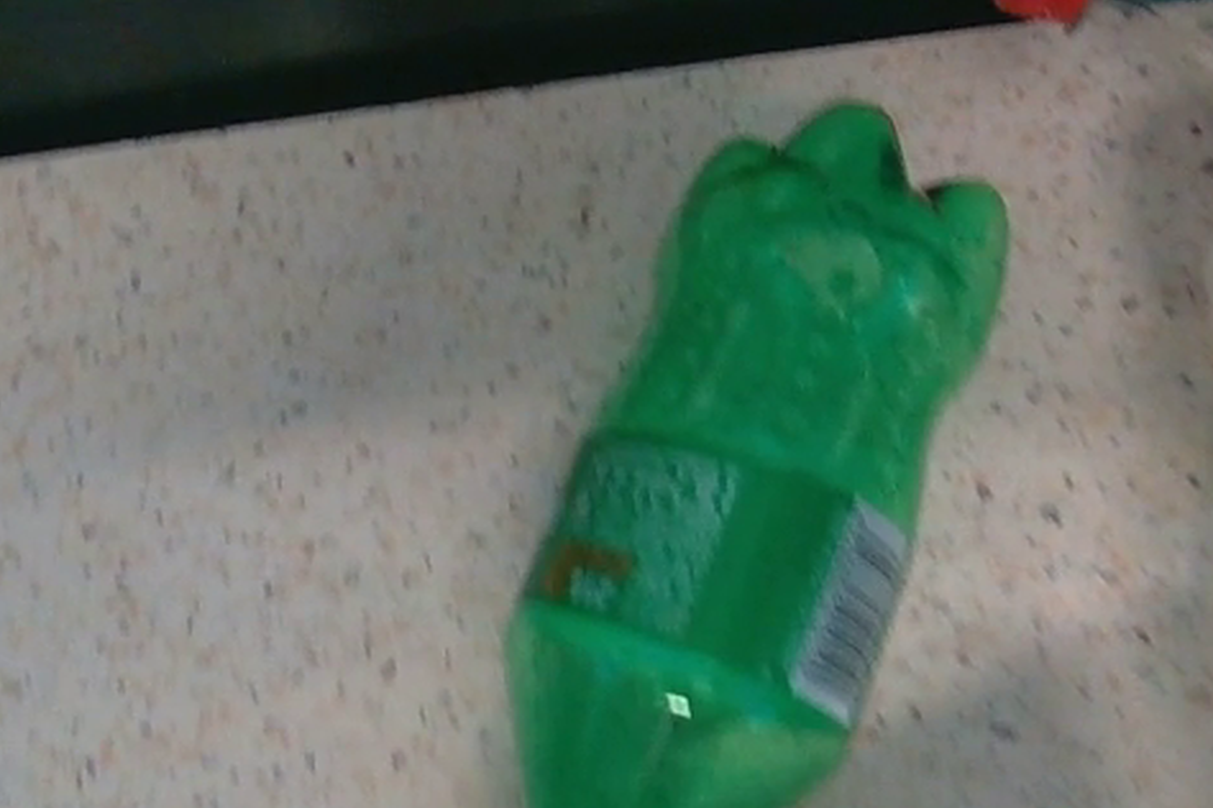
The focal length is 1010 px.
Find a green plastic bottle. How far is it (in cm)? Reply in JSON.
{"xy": [712, 584], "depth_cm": 14.7}
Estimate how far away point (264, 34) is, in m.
0.217
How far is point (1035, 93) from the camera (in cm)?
22.8
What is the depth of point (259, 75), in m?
0.228
